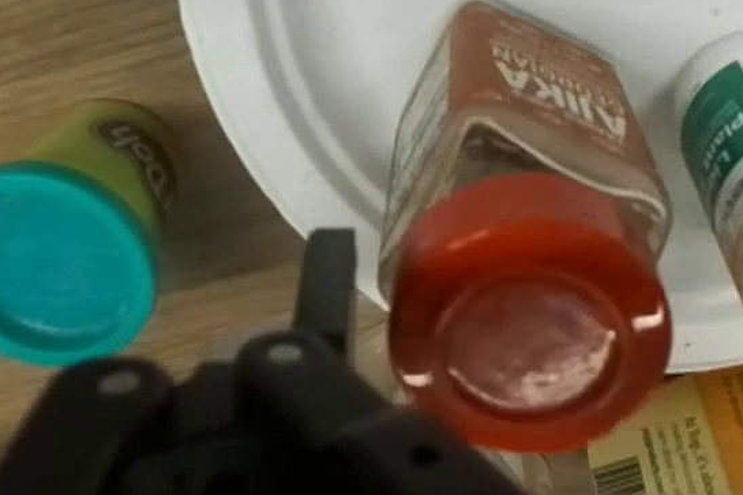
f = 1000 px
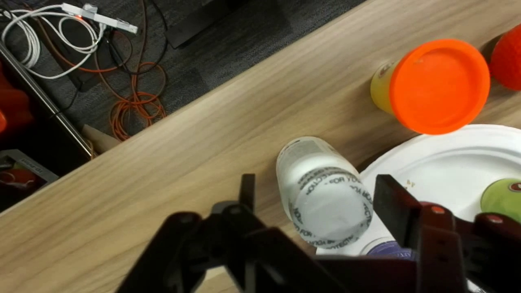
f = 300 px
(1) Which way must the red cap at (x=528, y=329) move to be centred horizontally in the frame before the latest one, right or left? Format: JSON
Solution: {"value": "left"}
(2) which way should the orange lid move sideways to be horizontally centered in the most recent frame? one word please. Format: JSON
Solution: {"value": "left"}
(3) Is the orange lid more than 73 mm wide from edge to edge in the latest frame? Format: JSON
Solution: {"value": false}
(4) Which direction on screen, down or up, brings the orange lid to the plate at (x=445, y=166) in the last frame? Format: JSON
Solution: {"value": "down"}
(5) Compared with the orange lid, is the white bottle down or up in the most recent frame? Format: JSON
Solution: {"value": "down"}
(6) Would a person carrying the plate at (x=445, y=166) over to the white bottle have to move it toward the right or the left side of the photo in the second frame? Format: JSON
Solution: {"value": "left"}
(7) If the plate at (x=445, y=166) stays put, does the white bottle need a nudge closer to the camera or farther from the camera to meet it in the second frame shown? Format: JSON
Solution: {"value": "farther"}
